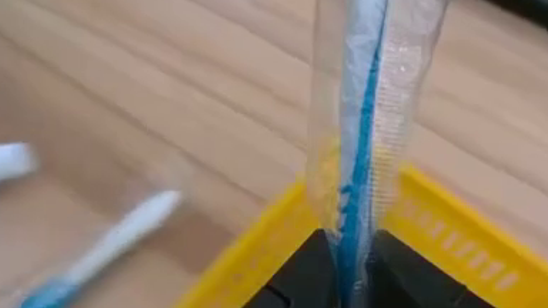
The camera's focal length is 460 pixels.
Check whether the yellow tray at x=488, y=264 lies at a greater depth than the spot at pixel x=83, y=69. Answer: No.
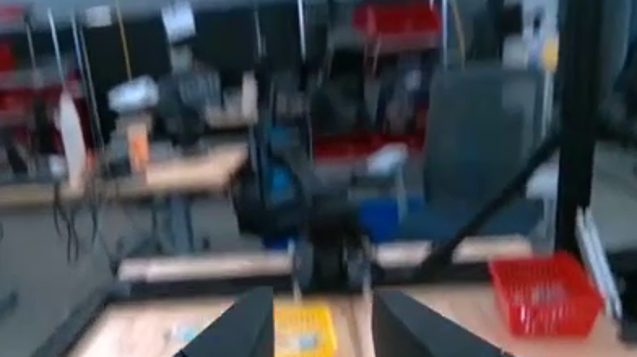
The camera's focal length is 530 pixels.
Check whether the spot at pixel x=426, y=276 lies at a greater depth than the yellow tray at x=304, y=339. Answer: Yes.
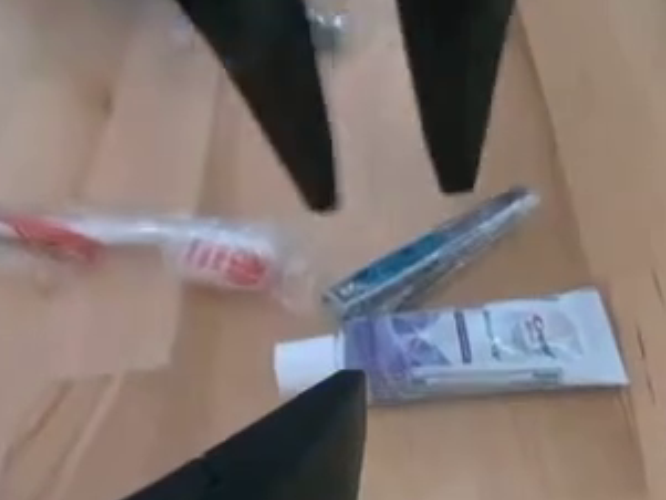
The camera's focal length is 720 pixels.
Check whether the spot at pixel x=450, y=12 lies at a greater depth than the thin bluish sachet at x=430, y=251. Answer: No.
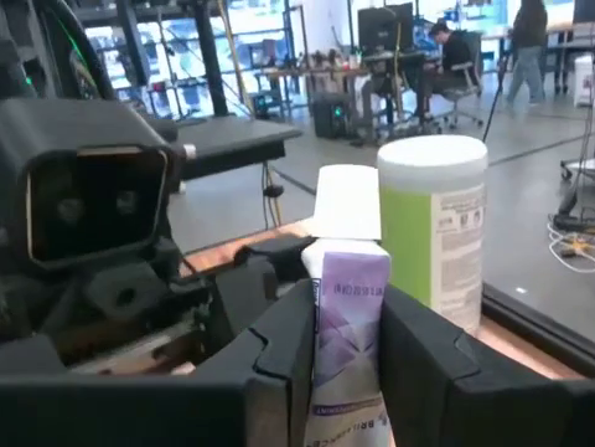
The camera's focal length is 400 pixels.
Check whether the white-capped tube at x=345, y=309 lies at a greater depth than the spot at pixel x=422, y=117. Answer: No.
